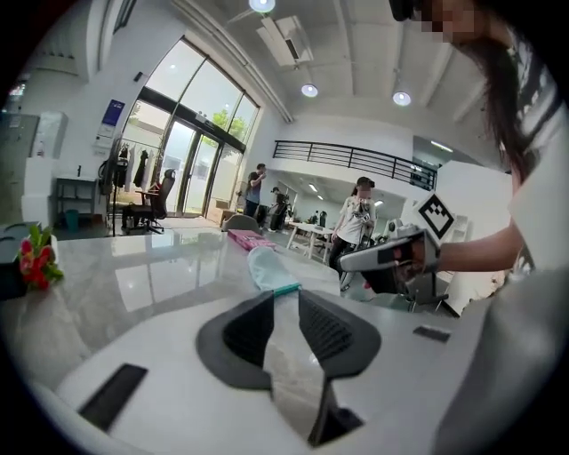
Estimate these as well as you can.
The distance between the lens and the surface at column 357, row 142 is 383.8 centimetres.
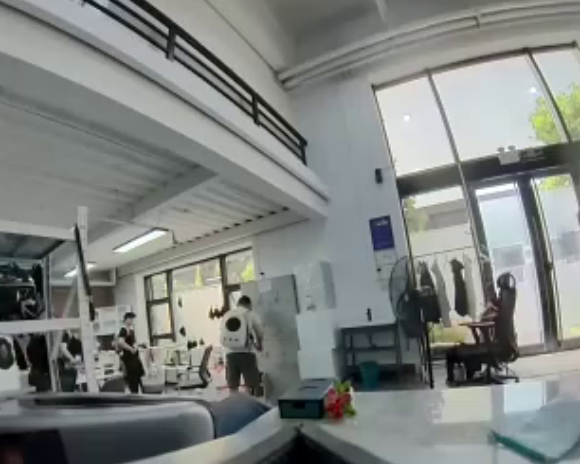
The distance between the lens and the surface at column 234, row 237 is 474.2 centimetres.
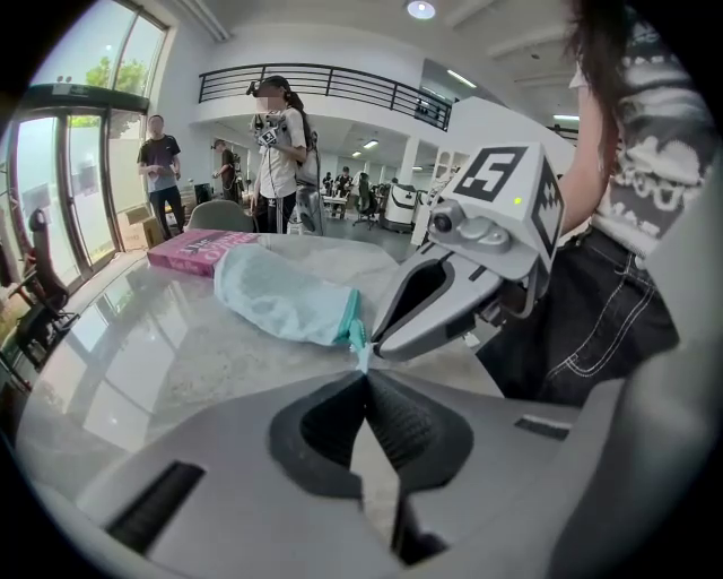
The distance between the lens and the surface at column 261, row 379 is 13.4 centimetres.
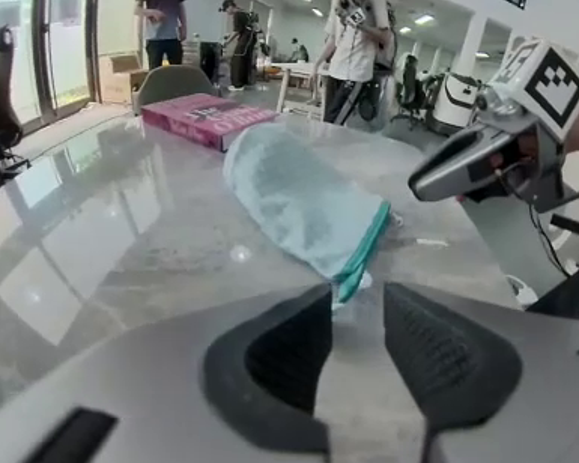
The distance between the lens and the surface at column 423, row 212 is 26.5 centimetres.
